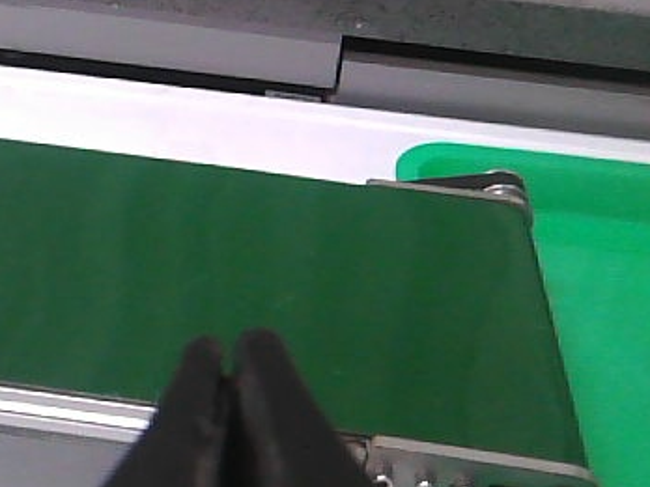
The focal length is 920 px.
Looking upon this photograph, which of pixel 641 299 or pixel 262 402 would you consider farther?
pixel 641 299

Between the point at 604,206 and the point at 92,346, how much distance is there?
33.9 centimetres

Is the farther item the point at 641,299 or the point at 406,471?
the point at 641,299

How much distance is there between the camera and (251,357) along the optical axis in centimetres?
10.5

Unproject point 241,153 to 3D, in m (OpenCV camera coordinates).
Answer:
(-0.053, -0.057, 0.581)

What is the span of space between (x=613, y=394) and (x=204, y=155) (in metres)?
0.268

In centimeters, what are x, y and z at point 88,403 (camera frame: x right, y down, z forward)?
(-8.4, 5.7, 32.8)

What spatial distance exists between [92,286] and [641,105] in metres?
0.423

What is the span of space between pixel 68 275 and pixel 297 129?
27.0 centimetres

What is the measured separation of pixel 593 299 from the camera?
51.6cm

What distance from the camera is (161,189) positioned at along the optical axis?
0.426 m

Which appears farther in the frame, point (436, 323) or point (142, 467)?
point (436, 323)

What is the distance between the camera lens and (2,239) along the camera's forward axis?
1.257 feet

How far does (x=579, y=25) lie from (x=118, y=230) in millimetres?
347

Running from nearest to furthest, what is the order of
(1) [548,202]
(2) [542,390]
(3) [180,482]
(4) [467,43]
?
(3) [180,482] < (2) [542,390] < (1) [548,202] < (4) [467,43]

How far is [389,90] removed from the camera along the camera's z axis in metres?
0.640

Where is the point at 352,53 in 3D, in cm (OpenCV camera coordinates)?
(1.9, -13.0, 62.3)

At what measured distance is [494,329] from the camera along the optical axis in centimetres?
38.4

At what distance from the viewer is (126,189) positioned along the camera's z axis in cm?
42.2

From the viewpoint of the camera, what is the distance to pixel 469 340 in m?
0.378

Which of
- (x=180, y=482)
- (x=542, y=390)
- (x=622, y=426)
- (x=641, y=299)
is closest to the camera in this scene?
(x=180, y=482)

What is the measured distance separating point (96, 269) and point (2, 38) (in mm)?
310

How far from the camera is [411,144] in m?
0.616
